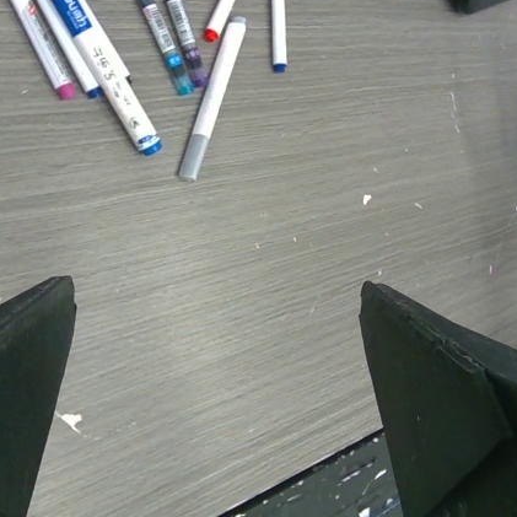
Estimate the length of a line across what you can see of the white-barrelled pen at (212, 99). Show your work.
Real size ≈ 12.1 cm
Edge pixels: (186, 179), (239, 17)
Size in pixels = √((239 − 186)² + (179 − 17)²) = 170 px
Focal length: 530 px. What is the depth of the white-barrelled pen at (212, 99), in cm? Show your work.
Depth = focal length × real size / size in pixels = 530 × 12.1 / 170 = 37.7 cm
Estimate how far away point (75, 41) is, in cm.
30.2
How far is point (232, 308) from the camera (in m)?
0.370
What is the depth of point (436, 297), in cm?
48.4
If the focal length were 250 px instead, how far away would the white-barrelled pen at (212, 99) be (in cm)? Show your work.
Depth = focal length × real size / size in pixels = 250 × 12.1 / 170 = 17.8 cm
